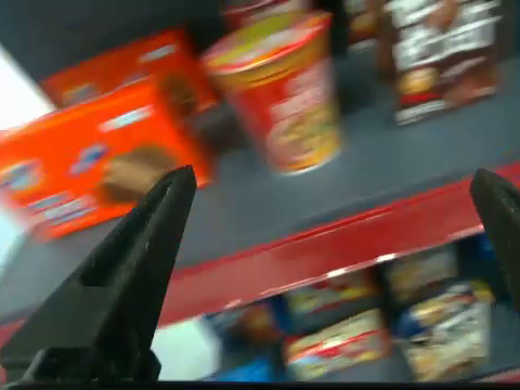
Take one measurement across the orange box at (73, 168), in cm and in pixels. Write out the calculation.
Real size ≈ 16.6 cm
Opposite edges: (4, 194), (183, 128)
Size in pixels = sqrt((183 - 4)^2 + (194 - 128)^2) = 191 px
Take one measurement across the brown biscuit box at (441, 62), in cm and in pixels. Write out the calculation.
Real size ≈ 9.3 cm
Opposite edges: (380, 62), (496, 62)
Size in pixels = 496 - 380 = 116 px
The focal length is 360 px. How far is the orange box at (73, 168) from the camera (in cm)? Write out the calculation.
Distance = focal length * real size / size in pixels = 360 * 16.6 / 191 = 31.3 cm
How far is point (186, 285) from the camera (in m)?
0.265
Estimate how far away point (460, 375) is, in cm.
51.4
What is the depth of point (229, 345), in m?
0.618
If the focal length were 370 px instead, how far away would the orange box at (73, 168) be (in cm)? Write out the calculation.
Distance = focal length * real size / size in pixels = 370 * 16.6 / 191 = 32.2 cm
